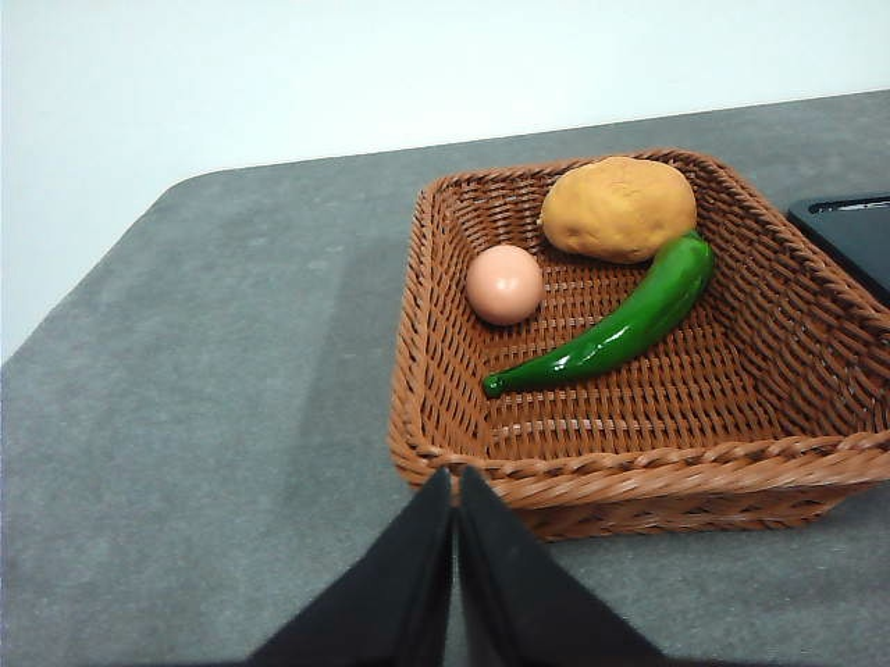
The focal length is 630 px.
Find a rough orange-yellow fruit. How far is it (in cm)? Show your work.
Location: (619, 209)
Opposite edges: (541, 209), (696, 209)
Size in pixels = 696 − 541 = 155 px
Real size ≈ 9.1 cm
Distance = focal length × real size / size in pixels = 630 × 9.1 / 155 = 37.0 cm
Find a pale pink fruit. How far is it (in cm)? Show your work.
Location: (504, 285)
Opposite edges: (504, 245), (504, 325)
Size in pixels = 325 − 245 = 80 px
Real size ≈ 4.6 cm
Distance = focal length × real size / size in pixels = 630 × 4.6 / 80 = 36.2 cm
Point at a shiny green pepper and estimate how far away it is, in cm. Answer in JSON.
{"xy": [612, 332], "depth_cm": 31.0}
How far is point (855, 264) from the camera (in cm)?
38.6
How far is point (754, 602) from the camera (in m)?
0.22
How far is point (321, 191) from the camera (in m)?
0.62
